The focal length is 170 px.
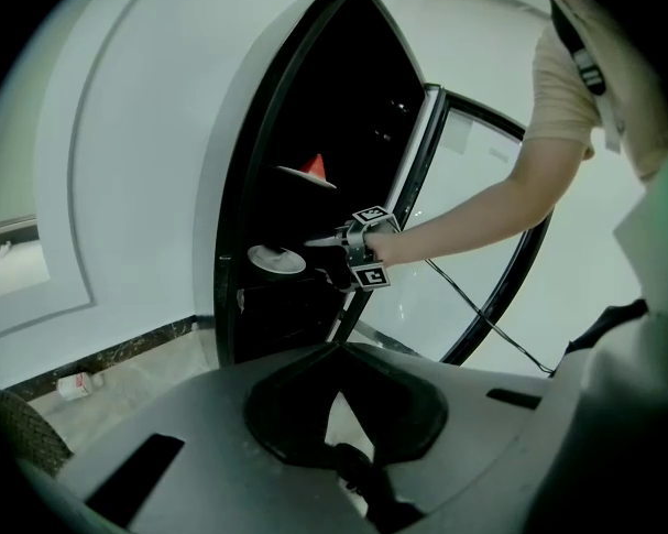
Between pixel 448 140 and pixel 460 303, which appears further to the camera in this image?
pixel 460 303

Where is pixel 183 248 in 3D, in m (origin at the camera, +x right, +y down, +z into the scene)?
(-0.466, -0.055, 0.409)

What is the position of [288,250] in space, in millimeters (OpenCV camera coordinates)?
(-130, -48, 468)

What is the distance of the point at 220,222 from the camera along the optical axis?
171mm

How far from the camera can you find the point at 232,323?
0.808 feet

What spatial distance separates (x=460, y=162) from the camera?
309 mm

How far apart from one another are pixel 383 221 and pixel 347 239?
0.08 m

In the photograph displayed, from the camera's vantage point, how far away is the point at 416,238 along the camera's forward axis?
253 mm

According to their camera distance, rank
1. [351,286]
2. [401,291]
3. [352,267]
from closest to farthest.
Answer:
[352,267] → [351,286] → [401,291]

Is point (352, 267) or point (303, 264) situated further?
point (303, 264)

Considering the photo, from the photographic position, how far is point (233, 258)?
19.7cm

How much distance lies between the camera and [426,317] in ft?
1.49

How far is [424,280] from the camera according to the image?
1.419ft

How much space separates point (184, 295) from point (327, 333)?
0.55m

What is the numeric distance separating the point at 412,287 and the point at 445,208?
9.23 inches

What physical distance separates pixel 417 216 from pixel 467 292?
0.811 feet

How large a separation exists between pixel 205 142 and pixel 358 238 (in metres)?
0.47

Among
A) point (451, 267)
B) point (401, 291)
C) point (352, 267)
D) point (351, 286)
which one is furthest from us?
point (401, 291)

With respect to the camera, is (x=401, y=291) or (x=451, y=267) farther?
(x=401, y=291)

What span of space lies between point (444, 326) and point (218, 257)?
1.862ft

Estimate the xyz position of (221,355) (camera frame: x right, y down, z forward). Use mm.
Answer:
(-221, 175, 271)

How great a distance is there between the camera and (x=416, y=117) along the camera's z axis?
30.6 cm

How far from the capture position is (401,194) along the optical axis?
14.84 inches
